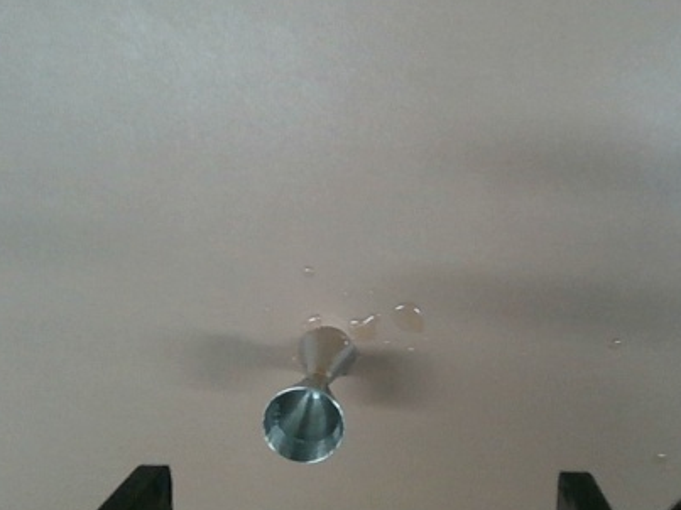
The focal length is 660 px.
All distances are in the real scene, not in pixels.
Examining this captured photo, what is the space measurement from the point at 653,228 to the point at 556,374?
128 mm

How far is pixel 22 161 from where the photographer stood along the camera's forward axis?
0.484 metres

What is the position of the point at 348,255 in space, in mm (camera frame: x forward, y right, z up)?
(476, 7, -1)

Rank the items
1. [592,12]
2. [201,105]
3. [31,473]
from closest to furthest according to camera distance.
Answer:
[592,12] → [201,105] → [31,473]

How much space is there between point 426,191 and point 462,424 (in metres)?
0.182

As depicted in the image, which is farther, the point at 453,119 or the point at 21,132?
the point at 21,132

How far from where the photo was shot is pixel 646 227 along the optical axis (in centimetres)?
44.9

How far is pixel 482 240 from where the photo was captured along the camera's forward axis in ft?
1.519

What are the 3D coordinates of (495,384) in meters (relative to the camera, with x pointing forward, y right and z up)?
(0.486, 0.118, -0.098)

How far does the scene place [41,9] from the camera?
458 mm

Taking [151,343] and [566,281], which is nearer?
[566,281]

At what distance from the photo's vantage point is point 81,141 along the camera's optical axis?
476 millimetres

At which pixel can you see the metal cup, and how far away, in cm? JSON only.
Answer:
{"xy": [303, 419], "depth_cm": 40.0}

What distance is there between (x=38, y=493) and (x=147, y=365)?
0.486 ft

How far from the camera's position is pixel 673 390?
0.474 metres

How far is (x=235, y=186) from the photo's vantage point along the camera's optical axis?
0.472 metres

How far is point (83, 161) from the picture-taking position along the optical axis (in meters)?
0.479

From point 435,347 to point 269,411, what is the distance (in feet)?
0.486
